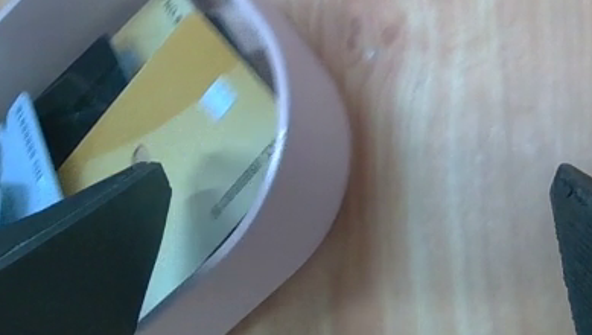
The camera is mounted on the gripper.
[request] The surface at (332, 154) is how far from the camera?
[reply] 6.1 inches
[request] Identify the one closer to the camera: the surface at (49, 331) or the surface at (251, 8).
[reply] The surface at (49, 331)
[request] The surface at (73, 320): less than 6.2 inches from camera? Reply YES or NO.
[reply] YES
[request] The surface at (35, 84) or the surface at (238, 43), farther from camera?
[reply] The surface at (35, 84)
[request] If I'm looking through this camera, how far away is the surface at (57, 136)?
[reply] 7.6 inches
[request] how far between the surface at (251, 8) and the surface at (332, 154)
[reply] 1.5 inches
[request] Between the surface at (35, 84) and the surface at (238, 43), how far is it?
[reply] 2.8 inches
